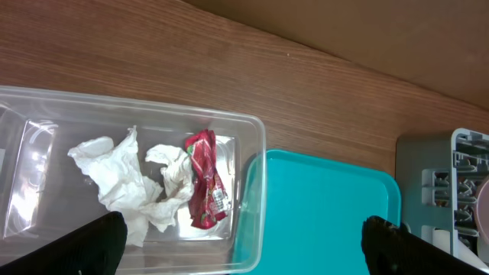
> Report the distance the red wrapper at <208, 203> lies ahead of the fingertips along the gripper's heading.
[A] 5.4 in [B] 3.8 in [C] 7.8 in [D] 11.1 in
C
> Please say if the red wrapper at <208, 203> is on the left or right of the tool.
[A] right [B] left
B
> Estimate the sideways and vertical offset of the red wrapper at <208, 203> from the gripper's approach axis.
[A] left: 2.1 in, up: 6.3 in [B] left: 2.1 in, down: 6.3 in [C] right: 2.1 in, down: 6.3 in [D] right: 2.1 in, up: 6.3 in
B
